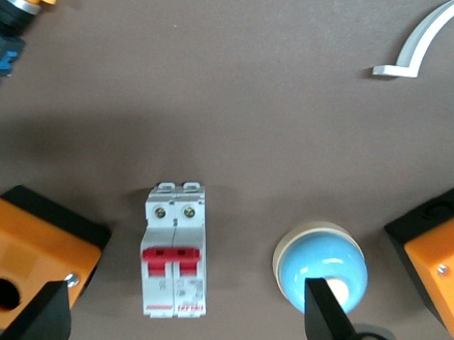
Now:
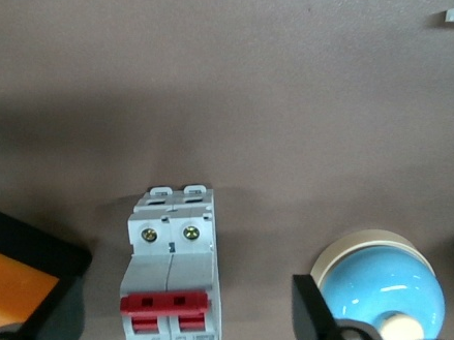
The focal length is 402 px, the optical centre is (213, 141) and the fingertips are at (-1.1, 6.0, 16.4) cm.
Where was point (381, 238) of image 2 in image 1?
[325, 226]
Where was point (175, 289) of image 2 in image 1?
[178, 245]
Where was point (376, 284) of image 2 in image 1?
[320, 258]
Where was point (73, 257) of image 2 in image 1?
[99, 233]
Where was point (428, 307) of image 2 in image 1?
[355, 276]
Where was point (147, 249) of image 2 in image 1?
[158, 223]
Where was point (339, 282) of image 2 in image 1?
[294, 256]
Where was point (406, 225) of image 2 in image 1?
[344, 218]
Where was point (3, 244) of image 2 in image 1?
[51, 218]
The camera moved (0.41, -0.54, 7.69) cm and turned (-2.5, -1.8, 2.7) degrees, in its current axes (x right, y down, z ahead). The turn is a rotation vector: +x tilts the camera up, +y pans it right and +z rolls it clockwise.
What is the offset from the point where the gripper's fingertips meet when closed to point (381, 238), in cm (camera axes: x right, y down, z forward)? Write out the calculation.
Same point in image 1: (325, 226)
Lens distortion: small
Corrected for the turn = (325, 226) rotated by (2.5, 1.8, -2.7) degrees = (341, 203)
Parallax in x = 341 - 381 = -40 px
Pixels from centre = 341 - 213 = 128 px
Depth = (focal length × move right - pixels from centre × move ahead) / parallax = (402 × 0.41 - 128 × 7.69) / (-40) = (164.82 - 984.32) / (-40) = -819.5 / (-40) = 20.5 cm
Right of the camera = (x - centre x) × depth / focal length = (381 - 213) × 20.5 / 402 = 8.6 cm
Down from the camera = (y - centre y) × depth / focal length = (238 - 141) × 20.5 / 402 = 4.9 cm
Offset = (right, down, depth) - fingertips = (8.6, 4.9, 20.5) - (-1.1, 6.0, 16.4) = (9.7, -1.1, 4.1) cm
Would the fingertips close on that exact spot? no
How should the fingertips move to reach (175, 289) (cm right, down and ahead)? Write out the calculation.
Same point in image 1: (178, 245)
Lens distortion: small
Corrected for the turn = (178, 245) rotated by (2.5, 1.8, -2.7) degrees = (195, 228)
Parallax in y = 228 - 289 = -61 px
Pixels from centre = 228 - 141 = 87 px
Depth = (focal length × move down - pixels from centre × move ahead) / parallax = (402 × (-0.54) - 87 × 7.69) / (-61) = (-217.08 - 669.03) / (-61) = -886.11 / (-61) = 14.5 cm
Right of the camera = (x - centre x) × depth / focal length = (175 - 213) × 14.5 / 402 = -1.4 cm
Down from the camera = (y - centre y) × depth / focal length = (289 - 141) × 14.5 / 402 = 5.3 cm
Offset = (right, down, depth) - fingertips = (-1.4, 5.3, 14.5) - (-1.1, 6.0, 16.4) = (-0.3, -0.7, -1.9) cm
Would the fingertips close on that exact spot? yes
